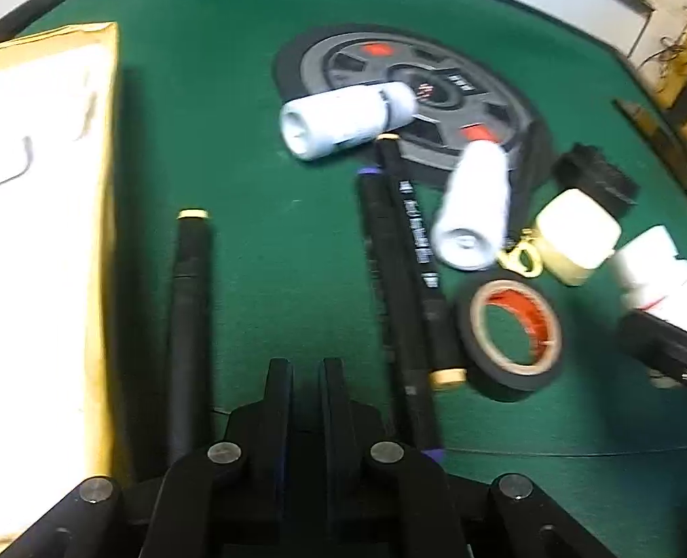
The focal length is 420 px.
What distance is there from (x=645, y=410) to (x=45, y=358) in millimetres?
285

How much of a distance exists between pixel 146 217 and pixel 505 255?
177 mm

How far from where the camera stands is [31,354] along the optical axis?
0.126 metres

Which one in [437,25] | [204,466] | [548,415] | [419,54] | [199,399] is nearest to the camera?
[204,466]

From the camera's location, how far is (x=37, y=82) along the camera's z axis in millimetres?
187

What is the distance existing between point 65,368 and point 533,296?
7.83 inches

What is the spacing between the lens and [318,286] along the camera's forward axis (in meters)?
0.177

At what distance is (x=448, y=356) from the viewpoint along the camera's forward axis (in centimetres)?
15.6

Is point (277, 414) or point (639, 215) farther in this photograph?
point (639, 215)

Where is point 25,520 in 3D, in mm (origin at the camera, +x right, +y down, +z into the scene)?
(-105, 85, 94)

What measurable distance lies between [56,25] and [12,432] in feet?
1.193

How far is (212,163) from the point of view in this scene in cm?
20.3

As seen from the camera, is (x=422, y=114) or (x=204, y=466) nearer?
(x=204, y=466)

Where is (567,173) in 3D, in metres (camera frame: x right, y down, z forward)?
(0.150, -0.067, 0.242)

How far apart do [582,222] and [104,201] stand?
0.771ft

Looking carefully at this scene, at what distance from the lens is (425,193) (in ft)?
0.734

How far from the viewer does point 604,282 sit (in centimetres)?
22.0

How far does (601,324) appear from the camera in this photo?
0.201 meters

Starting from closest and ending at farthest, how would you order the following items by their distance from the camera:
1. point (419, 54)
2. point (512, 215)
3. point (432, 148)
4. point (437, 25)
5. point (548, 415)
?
1. point (548, 415)
2. point (512, 215)
3. point (432, 148)
4. point (419, 54)
5. point (437, 25)

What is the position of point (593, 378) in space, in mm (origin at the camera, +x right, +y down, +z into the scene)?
(127, 51, 181)

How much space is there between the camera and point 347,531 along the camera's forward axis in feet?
0.212

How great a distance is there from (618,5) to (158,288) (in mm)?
1586

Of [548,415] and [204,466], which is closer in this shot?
[204,466]
